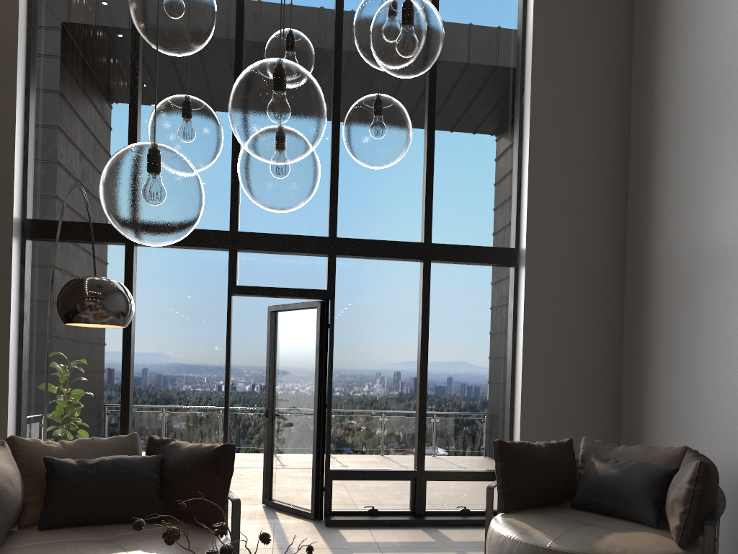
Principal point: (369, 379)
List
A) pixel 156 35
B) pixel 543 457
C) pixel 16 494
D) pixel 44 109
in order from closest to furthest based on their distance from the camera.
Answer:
pixel 156 35
pixel 16 494
pixel 543 457
pixel 44 109

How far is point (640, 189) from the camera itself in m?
5.56

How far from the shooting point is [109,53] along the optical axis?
17.6 ft

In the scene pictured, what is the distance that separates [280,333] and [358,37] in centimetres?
441

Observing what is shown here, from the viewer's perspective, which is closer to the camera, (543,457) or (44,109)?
(543,457)

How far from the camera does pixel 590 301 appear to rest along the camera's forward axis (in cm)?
572

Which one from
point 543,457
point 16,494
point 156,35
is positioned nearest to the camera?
point 156,35

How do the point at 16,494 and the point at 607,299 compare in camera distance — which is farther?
the point at 607,299

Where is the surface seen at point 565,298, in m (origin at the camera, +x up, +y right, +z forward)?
(0.73, 1.77, 5.68)

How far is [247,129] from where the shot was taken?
147 cm

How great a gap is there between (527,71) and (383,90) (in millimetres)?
1310

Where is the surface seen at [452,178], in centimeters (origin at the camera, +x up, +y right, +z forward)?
(185, 77, 580)

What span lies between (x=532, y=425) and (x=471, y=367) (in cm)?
76

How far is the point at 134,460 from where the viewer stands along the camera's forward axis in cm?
374

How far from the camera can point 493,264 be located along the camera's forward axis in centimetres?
578

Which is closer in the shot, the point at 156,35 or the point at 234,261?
the point at 156,35

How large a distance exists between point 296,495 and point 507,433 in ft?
6.70

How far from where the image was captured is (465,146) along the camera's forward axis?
5.82m

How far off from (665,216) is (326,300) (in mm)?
2924

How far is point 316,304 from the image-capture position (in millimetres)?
5652

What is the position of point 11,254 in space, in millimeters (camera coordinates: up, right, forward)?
(995, -2857, 5036)

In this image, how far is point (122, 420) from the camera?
17.5ft

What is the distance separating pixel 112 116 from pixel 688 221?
4.80 metres
